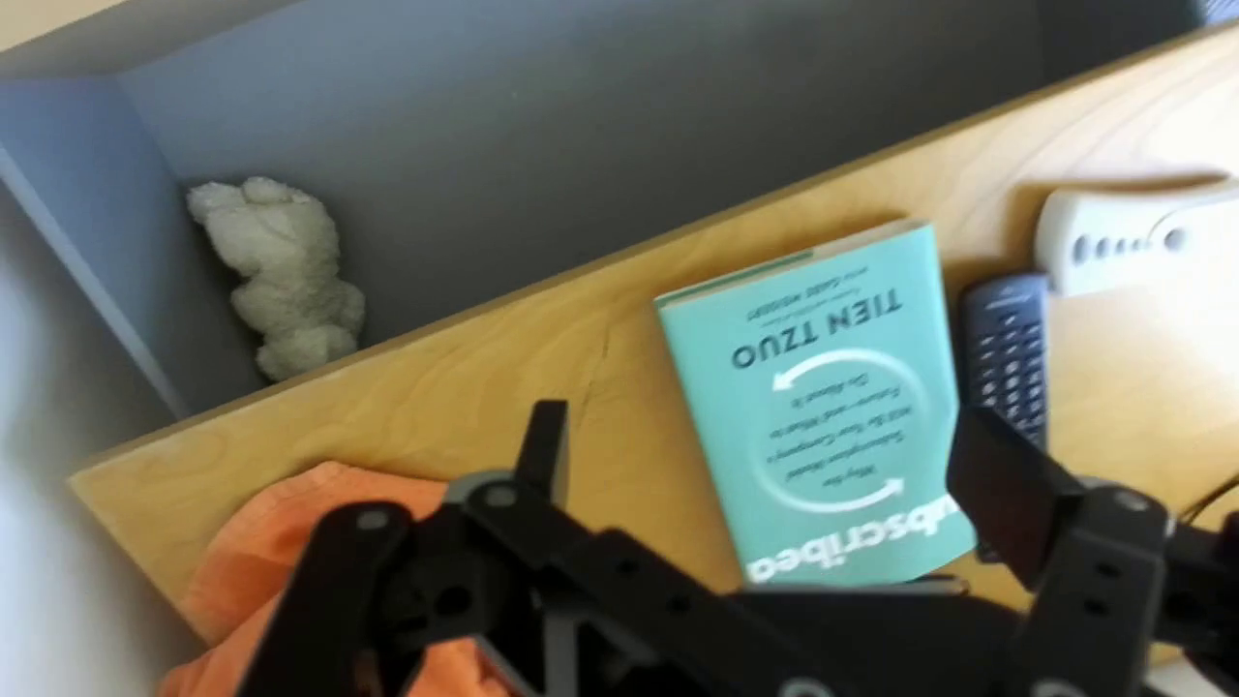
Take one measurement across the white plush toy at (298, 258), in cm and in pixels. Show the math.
Physical size ≈ 8.7 cm
Endpoints: (240, 284), (338, 241)
Apparent size = √((338 - 240)² + (284 - 241)²) = 107 px
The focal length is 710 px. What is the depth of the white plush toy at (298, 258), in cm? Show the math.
Depth = focal length · physical size / apparent size = 710 · 8.7 / 107 = 57.7 cm
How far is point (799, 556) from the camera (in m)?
0.469
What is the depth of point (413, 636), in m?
0.111
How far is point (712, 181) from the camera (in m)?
0.631
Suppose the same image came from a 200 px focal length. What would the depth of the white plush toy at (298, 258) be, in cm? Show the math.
Depth = focal length · physical size / apparent size = 200 · 8.7 / 107 = 16.3 cm
